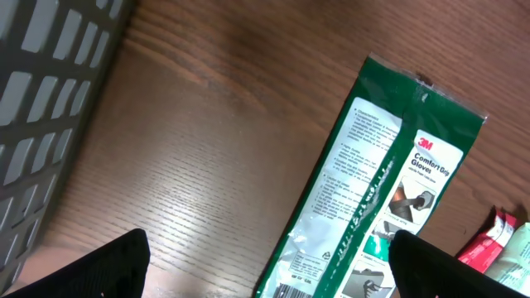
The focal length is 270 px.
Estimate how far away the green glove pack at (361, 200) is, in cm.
27.9
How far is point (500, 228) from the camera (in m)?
0.281
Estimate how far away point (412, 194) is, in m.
0.260
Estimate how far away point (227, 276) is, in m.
0.267
